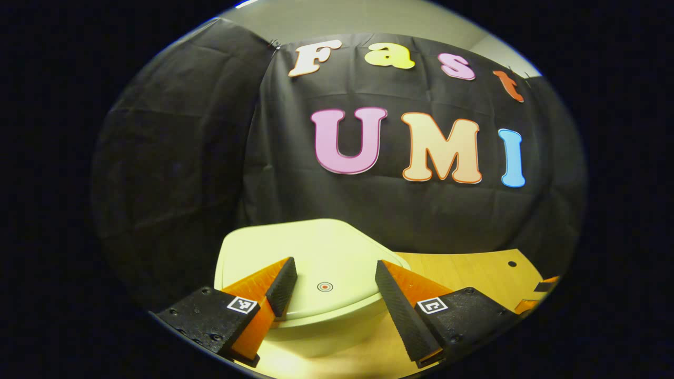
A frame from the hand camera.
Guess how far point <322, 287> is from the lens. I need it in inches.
5in
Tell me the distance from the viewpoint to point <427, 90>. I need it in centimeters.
49cm
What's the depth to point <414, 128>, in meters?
0.53m
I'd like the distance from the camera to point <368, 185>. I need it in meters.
0.62m
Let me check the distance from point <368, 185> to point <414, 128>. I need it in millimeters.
303mm
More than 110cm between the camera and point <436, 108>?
nope
